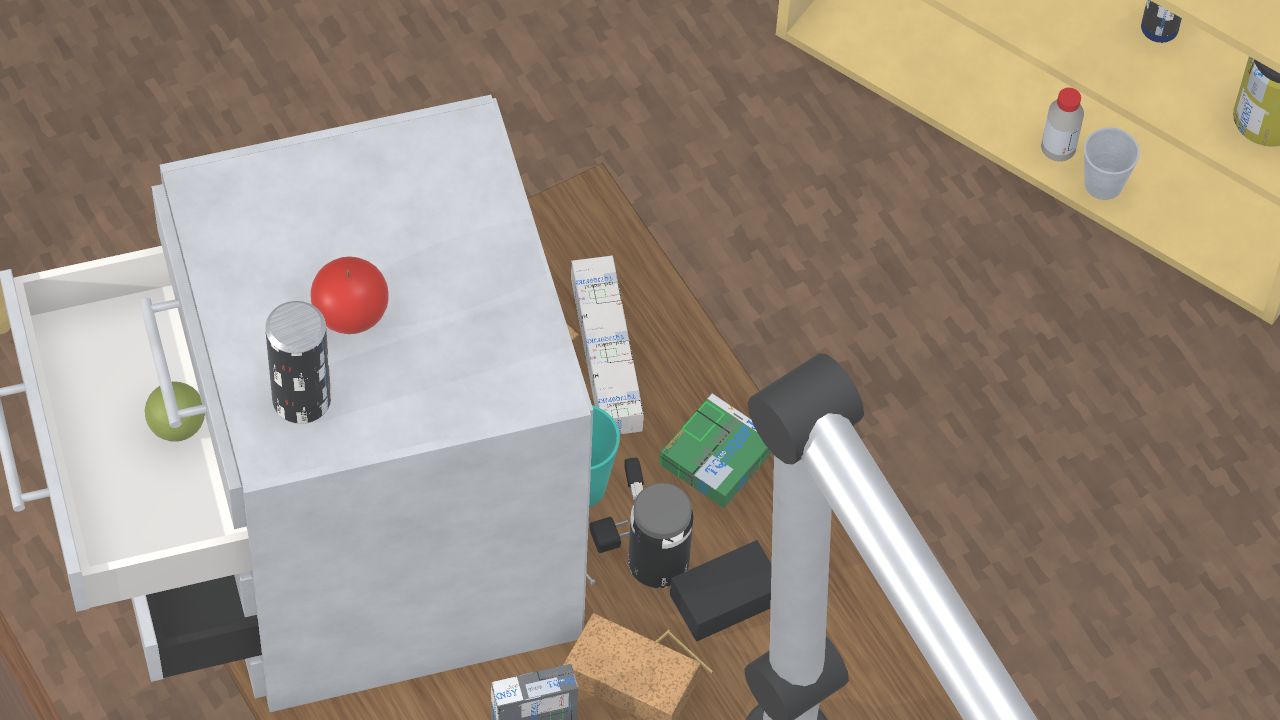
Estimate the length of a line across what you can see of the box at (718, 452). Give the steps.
Real size ≈ 8.8 cm
Edge pixels: (685, 424), (748, 478)
Size in pixels = √((748 − 685)² + (478 − 424)²) = 83 px
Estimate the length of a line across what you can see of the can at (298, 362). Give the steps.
Real size ≈ 5.2 cm
Edge pixels: (269, 365), (328, 359)
Size in pixels = √((328 − 269)² + (365 − 359)²) = 59 px
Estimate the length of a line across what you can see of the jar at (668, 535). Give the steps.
Real size ≈ 6.0 cm
Edge pixels: (630, 533), (691, 537)
Size in pixels = √((691 − 630)² + (537 − 533)²) = 61 px
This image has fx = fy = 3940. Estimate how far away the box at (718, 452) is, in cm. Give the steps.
Distance from the camera = focal length × real size / size in pixels = 3940 × 8.8 / 83 = 417.7 cm
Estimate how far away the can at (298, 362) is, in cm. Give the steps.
Distance from the camera = focal length × real size / size in pixels = 3940 × 5.2 / 59 = 347.3 cm
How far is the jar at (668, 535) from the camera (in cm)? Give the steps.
Distance from the camera = focal length × real size / size in pixels = 3940 × 6.0 / 61 = 387.5 cm
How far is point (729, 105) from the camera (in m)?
5.24
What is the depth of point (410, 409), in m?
3.56
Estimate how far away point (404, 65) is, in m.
5.25
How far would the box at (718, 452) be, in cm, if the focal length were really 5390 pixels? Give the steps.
Distance from the camera = focal length × real size / size in pixels = 5390 × 8.8 / 83 = 571.5 cm
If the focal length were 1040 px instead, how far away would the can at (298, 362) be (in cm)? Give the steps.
Distance from the camera = focal length × real size / size in pixels = 1040 × 5.2 / 59 = 91.7 cm
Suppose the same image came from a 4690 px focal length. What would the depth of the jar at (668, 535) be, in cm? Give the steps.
Distance from the camera = focal length × real size / size in pixels = 4690 × 6.0 / 61 = 461.3 cm
